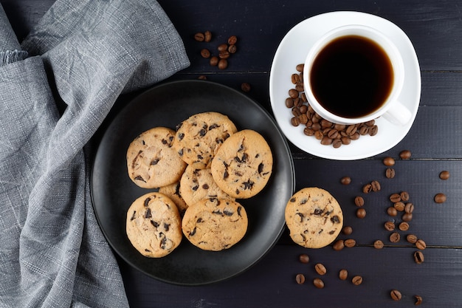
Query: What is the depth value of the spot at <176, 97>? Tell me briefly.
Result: About 0.690m from the camera.
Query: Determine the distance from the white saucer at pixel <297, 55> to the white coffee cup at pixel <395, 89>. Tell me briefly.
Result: Somewhere around 0.102m.
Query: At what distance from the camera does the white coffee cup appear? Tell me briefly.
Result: Estimated at 0.607m.
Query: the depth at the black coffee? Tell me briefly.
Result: 0.640m.
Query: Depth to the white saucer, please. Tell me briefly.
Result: That's 0.654m.
